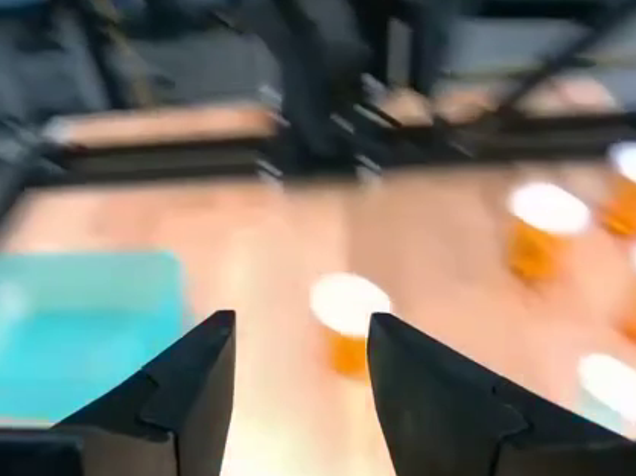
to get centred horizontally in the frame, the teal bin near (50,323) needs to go right.
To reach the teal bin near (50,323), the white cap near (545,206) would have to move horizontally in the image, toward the left.
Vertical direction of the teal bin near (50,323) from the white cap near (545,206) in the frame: down
